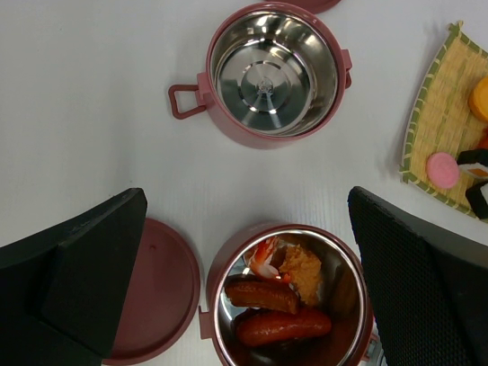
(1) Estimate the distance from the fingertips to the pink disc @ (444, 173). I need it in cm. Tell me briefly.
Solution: About 36.5 cm straight-line.
